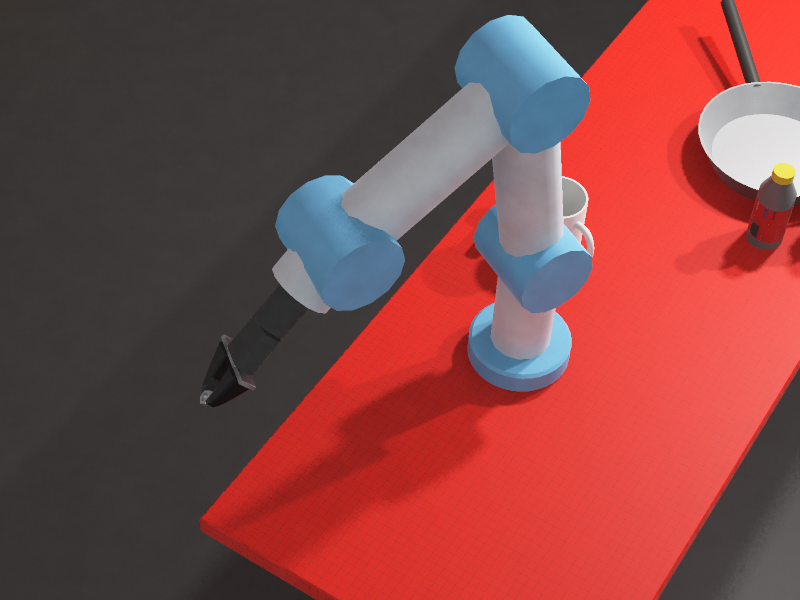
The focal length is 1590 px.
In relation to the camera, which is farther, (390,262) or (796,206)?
(796,206)

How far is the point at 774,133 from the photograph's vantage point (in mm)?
2383

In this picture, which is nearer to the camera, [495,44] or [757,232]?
[495,44]

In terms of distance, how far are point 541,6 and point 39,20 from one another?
1.14 m

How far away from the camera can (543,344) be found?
2.04m

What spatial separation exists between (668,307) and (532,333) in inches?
9.83

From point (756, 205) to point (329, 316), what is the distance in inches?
42.03

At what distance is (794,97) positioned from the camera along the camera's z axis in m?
2.40

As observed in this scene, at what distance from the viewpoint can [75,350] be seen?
2971 millimetres

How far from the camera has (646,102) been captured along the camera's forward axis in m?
2.42

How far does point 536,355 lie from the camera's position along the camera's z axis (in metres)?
2.05

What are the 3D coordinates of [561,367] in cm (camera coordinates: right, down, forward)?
(20.8, 8.7, 205.4)

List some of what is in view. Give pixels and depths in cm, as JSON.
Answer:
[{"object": "bottle", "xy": [772, 208], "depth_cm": 217.2}]

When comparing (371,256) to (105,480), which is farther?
(105,480)

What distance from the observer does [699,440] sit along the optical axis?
2016mm

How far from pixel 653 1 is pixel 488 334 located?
0.79m

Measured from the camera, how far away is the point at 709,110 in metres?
2.36

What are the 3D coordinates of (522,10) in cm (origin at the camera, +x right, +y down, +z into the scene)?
(28.1, -66.4, 365.6)
